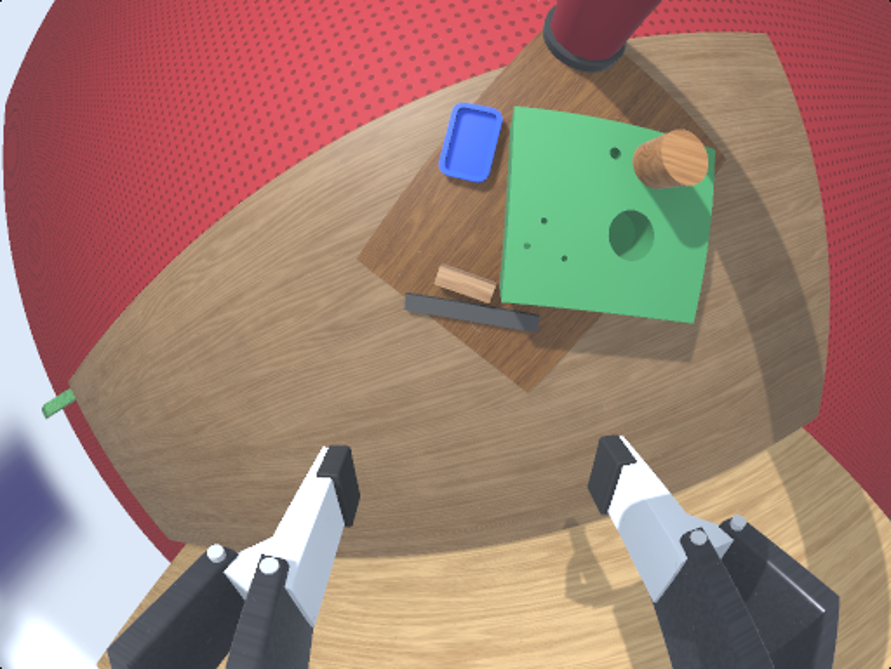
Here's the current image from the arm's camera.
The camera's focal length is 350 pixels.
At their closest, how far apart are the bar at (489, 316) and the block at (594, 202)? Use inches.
0.9
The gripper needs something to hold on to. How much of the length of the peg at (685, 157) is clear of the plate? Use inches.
2.2
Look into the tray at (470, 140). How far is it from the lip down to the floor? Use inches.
0.3
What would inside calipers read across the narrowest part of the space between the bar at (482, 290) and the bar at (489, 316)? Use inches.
0.3
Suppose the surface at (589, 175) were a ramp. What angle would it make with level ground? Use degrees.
0
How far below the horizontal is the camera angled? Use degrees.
69
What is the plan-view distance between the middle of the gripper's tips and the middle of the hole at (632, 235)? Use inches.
5.7
